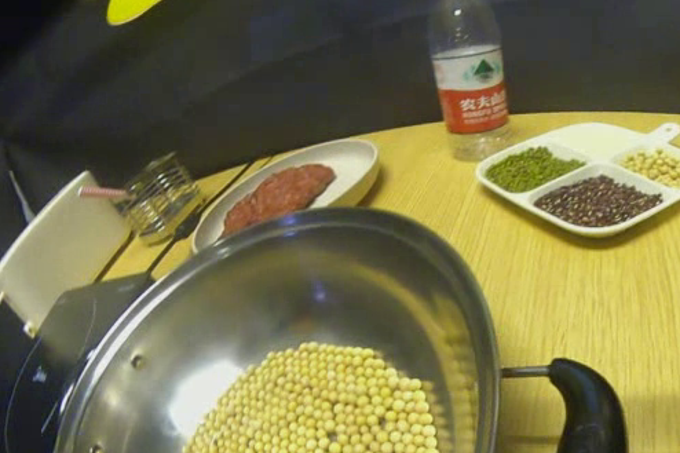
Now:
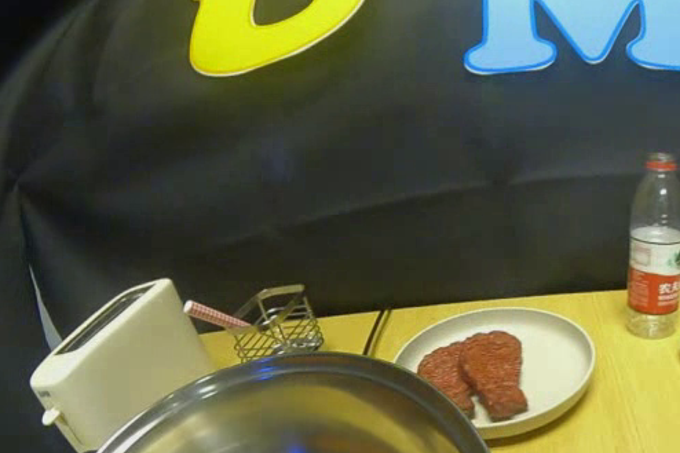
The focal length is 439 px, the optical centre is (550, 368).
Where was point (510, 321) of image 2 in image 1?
[332, 154]
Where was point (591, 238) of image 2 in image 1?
hidden
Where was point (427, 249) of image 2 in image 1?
[296, 105]
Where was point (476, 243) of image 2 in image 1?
[337, 91]
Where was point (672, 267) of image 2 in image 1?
[472, 81]
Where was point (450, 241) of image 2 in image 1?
[314, 94]
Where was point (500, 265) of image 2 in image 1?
[361, 109]
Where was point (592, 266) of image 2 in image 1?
hidden
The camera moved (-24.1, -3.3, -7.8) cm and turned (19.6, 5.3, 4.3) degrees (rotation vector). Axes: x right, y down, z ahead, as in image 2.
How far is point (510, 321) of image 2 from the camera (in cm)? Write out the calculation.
Same point in image 1: (332, 154)
Lens distortion: too large to triangulate
Depth by eye ≈ 51.8 cm
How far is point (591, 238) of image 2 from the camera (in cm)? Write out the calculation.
Same point in image 1: hidden, so can't triangulate
Depth by eye ≈ 56.9 cm
